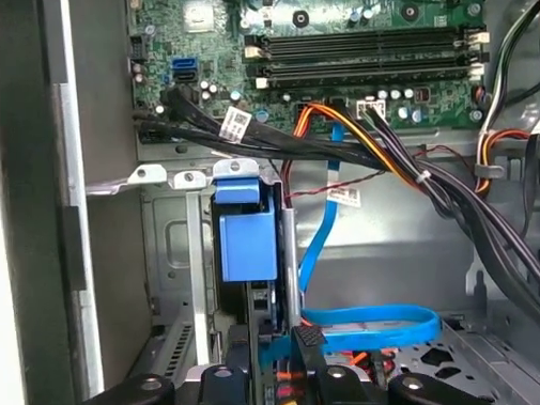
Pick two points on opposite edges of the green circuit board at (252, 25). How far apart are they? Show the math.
Real span: about 24.3 cm
Edges: (128, 25), (480, 25)
Apparent span = 480 - 128 = 352 px
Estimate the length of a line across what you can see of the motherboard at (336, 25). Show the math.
Real span: about 24.6 cm
Edges: (128, 25), (483, 25)
Apparent span = 483 - 128 = 355 px
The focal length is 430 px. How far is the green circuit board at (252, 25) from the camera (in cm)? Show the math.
Depth = focal length * real span / apparent span = 430 * 24.3 / 352 = 29.7 cm
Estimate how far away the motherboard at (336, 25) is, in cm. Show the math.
Depth = focal length * real span / apparent span = 430 * 24.6 / 355 = 29.8 cm
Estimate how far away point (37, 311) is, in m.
0.153
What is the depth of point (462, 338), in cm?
29.8
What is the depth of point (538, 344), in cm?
25.7
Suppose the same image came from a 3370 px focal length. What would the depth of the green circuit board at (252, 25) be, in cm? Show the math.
Depth = focal length * real span / apparent span = 3370 * 24.3 / 352 = 232.6 cm
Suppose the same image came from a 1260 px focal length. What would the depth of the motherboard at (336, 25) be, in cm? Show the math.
Depth = focal length * real span / apparent span = 1260 * 24.6 / 355 = 87.3 cm
